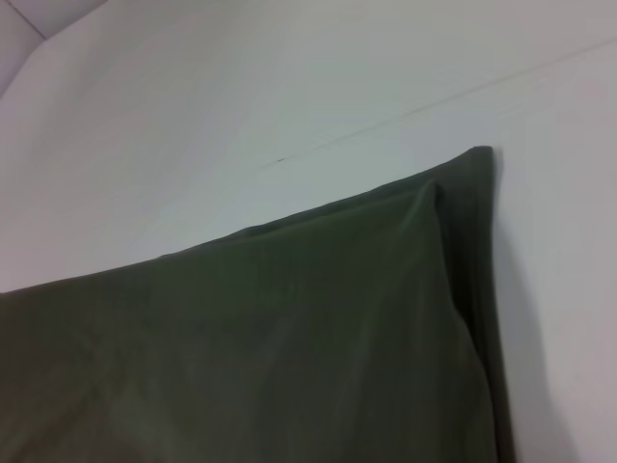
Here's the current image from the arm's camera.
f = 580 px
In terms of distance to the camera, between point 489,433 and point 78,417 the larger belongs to point 78,417.
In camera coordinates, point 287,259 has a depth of 36.6cm.
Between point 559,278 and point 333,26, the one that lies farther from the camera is point 333,26.
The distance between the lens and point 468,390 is 25.4cm.
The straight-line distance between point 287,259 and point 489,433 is 16.7cm.
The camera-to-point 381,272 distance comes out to 31.6cm.
